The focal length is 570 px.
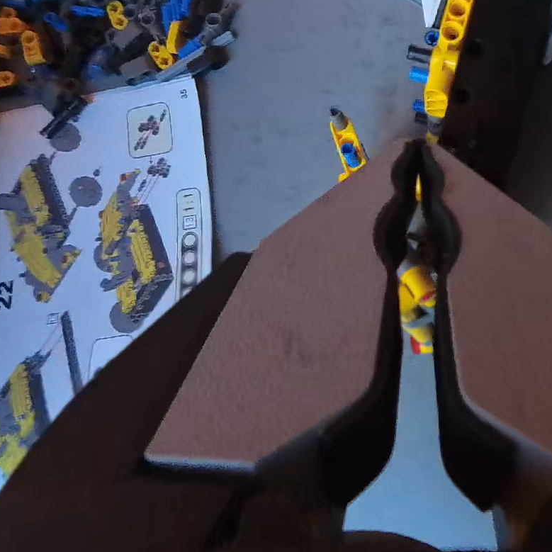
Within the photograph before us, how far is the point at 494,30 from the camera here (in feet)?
0.542

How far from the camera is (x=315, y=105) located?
0.820ft

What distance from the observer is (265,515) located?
6.5 cm

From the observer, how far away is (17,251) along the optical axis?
0.964 ft

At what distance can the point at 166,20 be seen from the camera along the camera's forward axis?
0.890 ft

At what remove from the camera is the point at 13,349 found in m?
0.284

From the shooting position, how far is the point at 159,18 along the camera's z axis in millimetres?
273
